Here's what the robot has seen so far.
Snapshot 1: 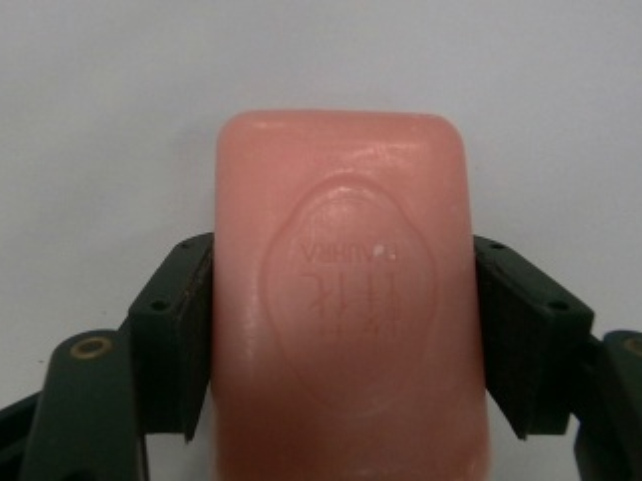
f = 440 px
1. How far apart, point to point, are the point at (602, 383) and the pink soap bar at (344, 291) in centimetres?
4.0
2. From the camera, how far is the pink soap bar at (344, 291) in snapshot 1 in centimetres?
7.8
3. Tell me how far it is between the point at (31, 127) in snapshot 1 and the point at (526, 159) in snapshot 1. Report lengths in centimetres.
13.3
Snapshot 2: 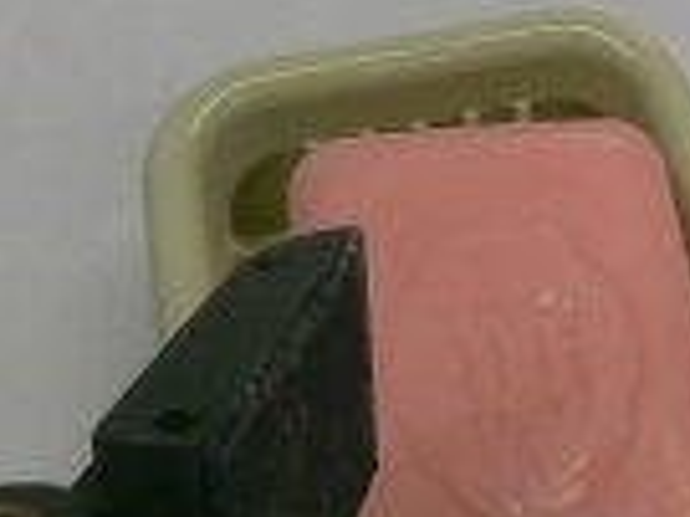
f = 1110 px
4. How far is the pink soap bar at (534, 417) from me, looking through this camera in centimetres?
13.3
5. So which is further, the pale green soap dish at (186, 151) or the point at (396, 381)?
pale green soap dish at (186, 151)
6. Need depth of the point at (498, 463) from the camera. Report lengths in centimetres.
13.1
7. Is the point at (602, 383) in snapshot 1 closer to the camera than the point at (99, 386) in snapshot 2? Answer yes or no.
yes
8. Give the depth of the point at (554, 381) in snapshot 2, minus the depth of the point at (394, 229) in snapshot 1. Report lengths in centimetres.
5.4
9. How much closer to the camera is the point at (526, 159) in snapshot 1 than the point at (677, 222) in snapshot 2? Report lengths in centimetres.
3.0
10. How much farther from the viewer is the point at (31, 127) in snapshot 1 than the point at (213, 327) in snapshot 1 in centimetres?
2.9
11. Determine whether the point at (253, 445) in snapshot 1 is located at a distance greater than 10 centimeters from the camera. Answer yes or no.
no
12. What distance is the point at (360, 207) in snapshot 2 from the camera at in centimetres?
15.3
